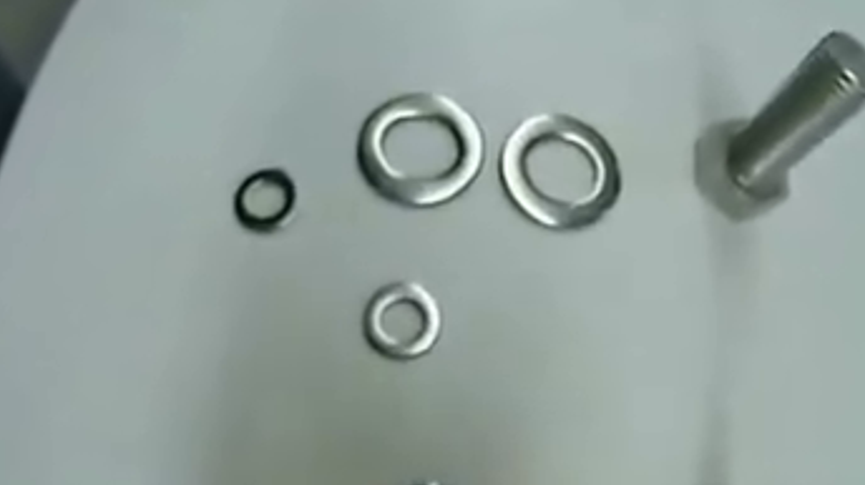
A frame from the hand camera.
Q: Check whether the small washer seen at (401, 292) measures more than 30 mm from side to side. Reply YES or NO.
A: NO
